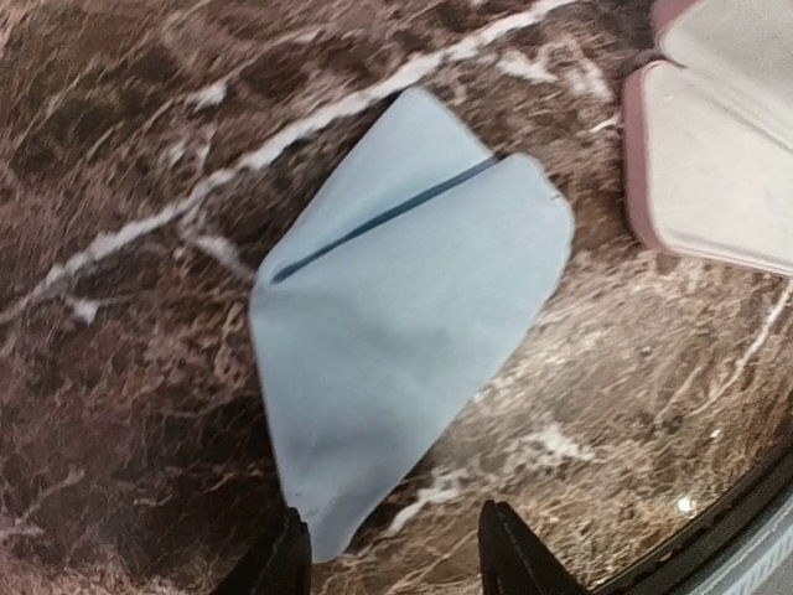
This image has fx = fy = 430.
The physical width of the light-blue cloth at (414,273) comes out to 6.9 centimetres.
